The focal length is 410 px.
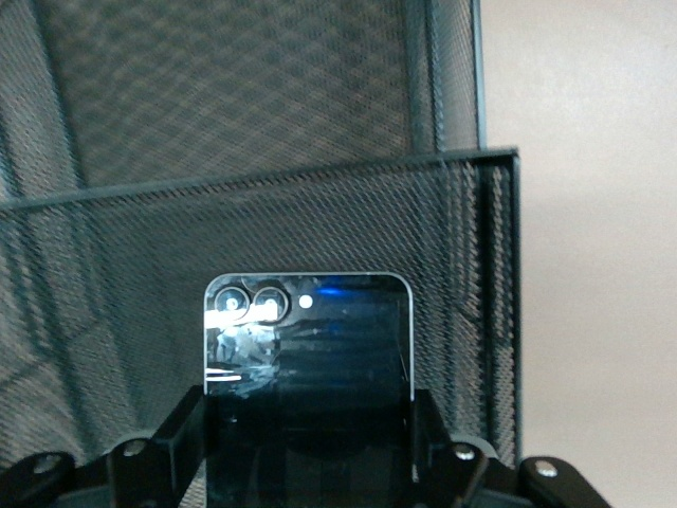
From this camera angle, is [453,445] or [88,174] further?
[88,174]

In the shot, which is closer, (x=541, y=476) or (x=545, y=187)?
(x=541, y=476)

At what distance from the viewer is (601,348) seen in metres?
0.345

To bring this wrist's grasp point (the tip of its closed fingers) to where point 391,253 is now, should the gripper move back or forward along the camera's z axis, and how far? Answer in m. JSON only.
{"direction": "forward", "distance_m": 0.138}

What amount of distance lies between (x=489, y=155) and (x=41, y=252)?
28.2 cm

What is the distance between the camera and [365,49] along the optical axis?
0.279 meters

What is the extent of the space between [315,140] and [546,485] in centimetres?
24.7

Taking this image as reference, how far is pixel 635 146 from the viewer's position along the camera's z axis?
30.9 cm

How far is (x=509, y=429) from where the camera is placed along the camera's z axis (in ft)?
0.618

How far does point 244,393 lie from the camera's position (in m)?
0.143

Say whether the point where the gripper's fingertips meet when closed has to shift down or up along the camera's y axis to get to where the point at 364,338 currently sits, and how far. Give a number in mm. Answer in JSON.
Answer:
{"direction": "up", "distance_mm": 31}

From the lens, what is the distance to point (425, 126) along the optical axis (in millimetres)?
293

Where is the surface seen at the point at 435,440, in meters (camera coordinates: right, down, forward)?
(0.027, 0.054, 0.118)

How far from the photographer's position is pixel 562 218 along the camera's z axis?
1.040ft

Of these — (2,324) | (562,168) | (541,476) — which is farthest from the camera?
(562,168)

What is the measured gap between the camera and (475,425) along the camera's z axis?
0.216 metres

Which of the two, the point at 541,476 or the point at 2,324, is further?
the point at 2,324

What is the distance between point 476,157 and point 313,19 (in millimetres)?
176

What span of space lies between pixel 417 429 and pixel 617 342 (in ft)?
0.976

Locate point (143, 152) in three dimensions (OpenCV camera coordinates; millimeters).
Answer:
(-138, -72, 284)

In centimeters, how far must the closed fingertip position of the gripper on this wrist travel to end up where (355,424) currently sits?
2.7

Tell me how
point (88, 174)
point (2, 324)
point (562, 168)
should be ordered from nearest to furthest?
point (2, 324), point (88, 174), point (562, 168)

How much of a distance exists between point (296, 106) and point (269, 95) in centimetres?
2.0

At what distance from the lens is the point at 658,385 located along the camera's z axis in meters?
0.356

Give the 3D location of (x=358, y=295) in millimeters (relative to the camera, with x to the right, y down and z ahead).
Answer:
(6, 14, 144)

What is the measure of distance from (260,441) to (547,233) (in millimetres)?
272

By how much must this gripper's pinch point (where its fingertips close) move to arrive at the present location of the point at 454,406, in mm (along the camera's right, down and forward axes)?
(85, 40, 105)
